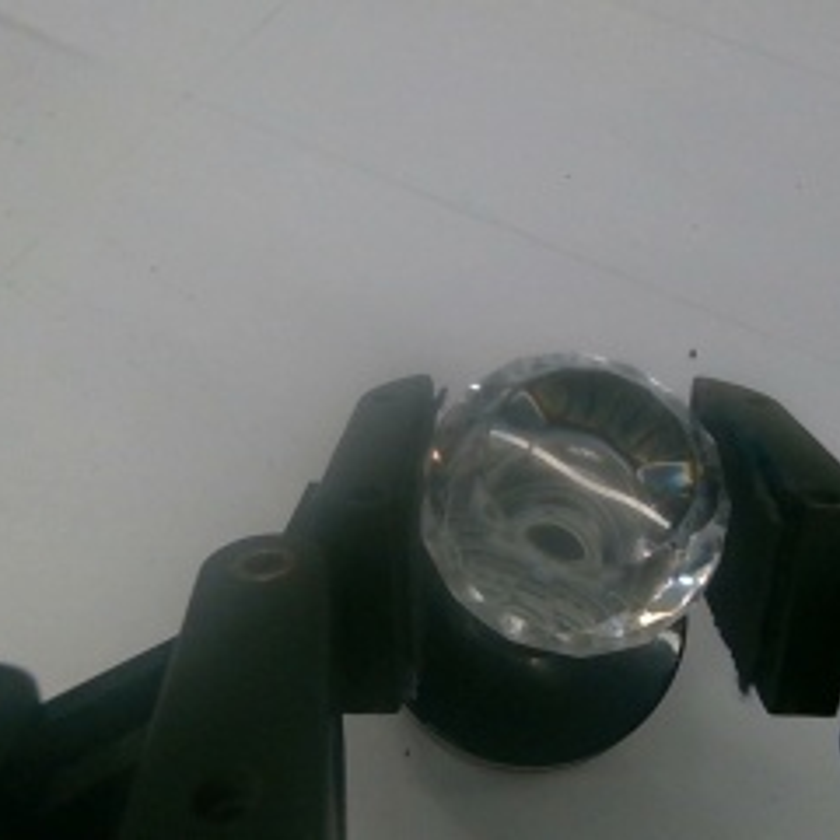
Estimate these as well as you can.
Q1. Is the faceted crystal more than 0.05 m in width?
1. No 2. Yes
A1. 1. No

Q2. What is the depth value of the faceted crystal?
1. 0.088 m 2. 0.190 m
A2. 1. 0.088 m

